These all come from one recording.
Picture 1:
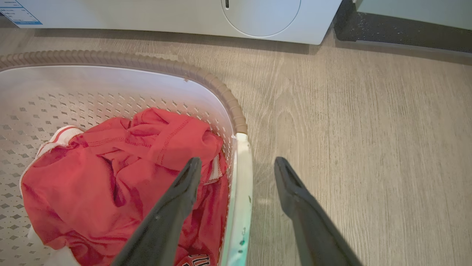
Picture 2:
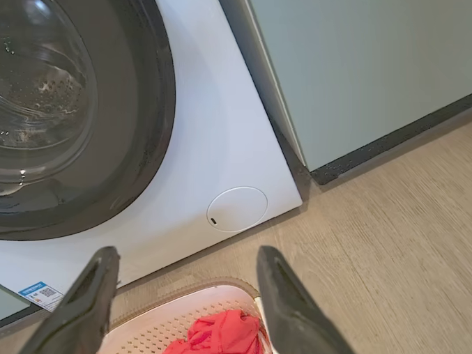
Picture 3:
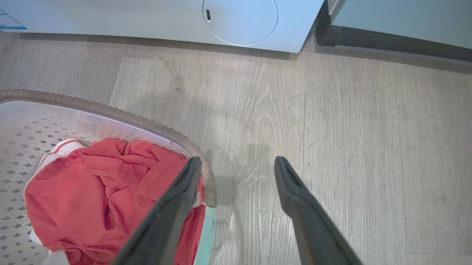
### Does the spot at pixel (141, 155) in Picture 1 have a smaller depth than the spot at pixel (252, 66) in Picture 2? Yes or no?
Yes.

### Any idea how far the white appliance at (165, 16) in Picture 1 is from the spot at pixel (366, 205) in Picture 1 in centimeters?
41.6

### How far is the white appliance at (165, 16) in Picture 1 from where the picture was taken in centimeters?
29.1

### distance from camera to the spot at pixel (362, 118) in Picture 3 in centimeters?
33.0

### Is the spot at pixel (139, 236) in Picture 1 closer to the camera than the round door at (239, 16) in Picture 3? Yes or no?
Yes.

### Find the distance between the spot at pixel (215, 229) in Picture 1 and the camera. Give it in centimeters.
19.7

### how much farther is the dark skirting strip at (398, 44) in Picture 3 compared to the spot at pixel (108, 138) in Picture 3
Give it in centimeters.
5.5

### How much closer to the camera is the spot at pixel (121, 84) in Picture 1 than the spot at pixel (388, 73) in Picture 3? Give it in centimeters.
17.0

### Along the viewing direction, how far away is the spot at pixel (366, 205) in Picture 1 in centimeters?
25.1

